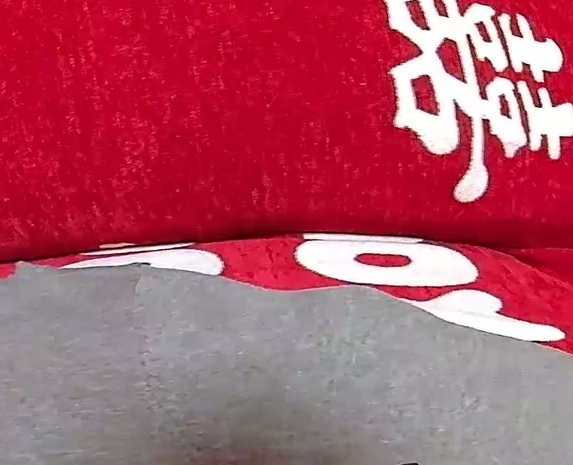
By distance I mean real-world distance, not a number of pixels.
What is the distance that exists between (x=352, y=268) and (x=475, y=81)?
0.179m

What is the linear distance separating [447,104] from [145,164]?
226 mm

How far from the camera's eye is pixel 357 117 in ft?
1.043

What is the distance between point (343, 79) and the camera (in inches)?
12.15

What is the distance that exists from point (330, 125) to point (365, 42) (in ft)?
0.224

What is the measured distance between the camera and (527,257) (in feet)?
1.265

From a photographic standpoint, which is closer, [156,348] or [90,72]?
[156,348]

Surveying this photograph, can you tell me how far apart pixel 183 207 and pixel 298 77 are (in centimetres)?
12.9

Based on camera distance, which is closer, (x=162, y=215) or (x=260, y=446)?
(x=260, y=446)

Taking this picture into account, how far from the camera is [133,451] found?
6.64 inches

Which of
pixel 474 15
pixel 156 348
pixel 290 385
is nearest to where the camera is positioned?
pixel 290 385

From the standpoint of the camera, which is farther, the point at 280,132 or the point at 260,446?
the point at 280,132

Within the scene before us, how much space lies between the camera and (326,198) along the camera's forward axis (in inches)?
13.71

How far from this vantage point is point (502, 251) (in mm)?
386

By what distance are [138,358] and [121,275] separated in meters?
0.092

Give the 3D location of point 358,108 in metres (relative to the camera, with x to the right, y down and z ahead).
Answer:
(0.053, -0.088, 0.316)

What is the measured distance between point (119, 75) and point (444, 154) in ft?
0.779

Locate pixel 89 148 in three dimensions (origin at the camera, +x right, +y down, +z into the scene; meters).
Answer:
(-0.136, -0.065, 0.303)

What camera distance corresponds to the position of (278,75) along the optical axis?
11.94 inches

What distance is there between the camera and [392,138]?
325 millimetres

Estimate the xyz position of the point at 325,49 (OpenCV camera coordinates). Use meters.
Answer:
(0.032, -0.129, 0.303)

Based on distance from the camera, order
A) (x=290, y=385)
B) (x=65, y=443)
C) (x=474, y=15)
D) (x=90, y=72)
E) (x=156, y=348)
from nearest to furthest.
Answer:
(x=65, y=443), (x=290, y=385), (x=156, y=348), (x=90, y=72), (x=474, y=15)

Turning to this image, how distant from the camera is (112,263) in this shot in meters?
0.341
